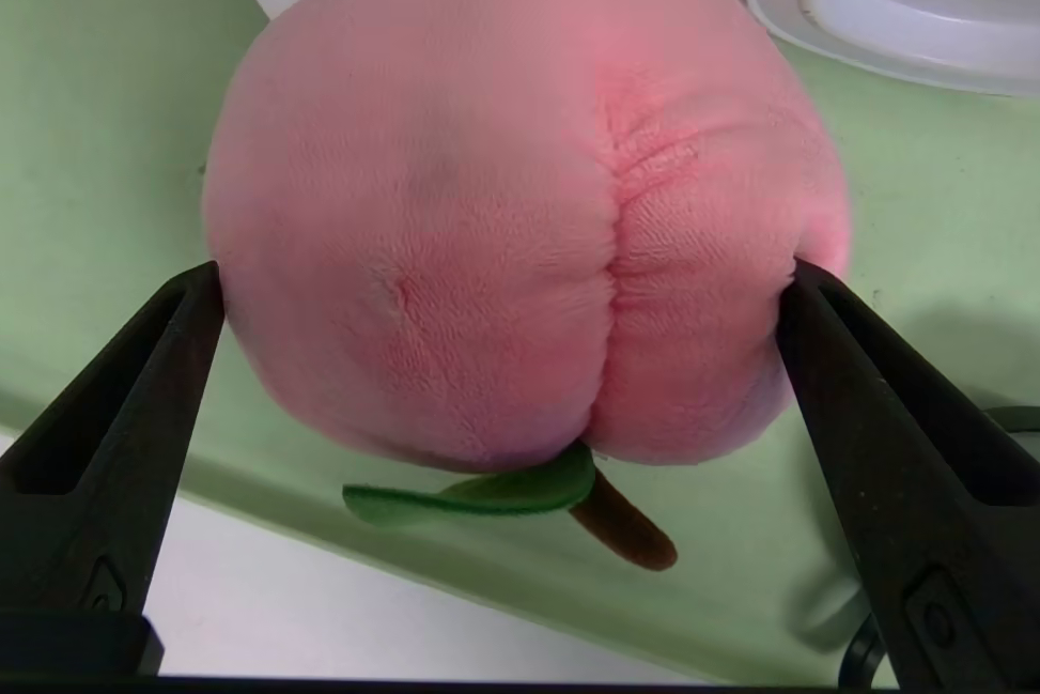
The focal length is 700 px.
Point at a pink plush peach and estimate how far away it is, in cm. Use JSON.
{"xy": [509, 214], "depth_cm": 9.0}
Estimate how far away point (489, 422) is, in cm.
10.0
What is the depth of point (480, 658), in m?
0.209
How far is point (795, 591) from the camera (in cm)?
19.7
